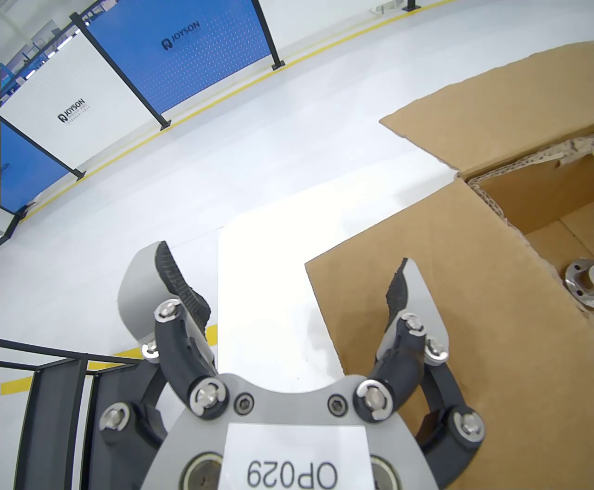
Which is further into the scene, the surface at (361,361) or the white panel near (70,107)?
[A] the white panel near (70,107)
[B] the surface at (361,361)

A

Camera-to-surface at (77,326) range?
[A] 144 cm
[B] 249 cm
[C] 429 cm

A

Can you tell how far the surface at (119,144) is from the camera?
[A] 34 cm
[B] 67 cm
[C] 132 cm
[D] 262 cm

D

